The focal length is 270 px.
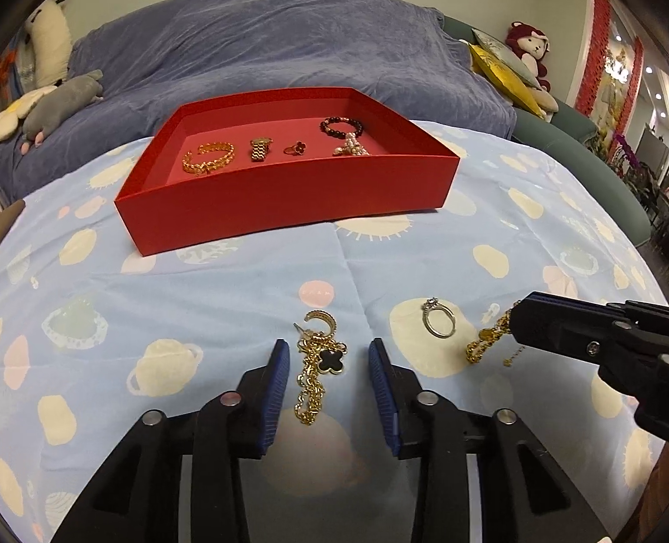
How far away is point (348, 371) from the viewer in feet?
0.395

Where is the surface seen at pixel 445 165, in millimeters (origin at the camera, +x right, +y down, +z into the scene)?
(81, -78, 176)

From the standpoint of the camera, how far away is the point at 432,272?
0.168 m

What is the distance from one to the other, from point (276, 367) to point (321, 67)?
94.8 cm

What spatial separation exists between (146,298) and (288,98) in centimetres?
30.7

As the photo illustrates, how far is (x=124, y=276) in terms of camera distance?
0.141 m

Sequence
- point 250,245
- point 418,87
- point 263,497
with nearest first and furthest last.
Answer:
1. point 263,497
2. point 250,245
3. point 418,87

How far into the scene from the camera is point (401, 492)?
0.271 feet

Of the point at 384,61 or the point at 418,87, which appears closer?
the point at 418,87

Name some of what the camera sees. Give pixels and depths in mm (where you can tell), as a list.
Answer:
- clover chain (314, 372)
- table (225, 303): 138 mm

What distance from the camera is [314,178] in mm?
158

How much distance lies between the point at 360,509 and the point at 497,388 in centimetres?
9.3

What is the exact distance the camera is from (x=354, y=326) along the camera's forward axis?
137 millimetres

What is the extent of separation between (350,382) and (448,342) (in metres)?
0.059

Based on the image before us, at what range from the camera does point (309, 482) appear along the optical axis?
0.084 metres

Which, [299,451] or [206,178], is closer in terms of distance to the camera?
[299,451]

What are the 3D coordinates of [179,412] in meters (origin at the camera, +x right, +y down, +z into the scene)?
(-0.071, 0.064, 0.096)

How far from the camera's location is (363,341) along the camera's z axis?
0.132 metres
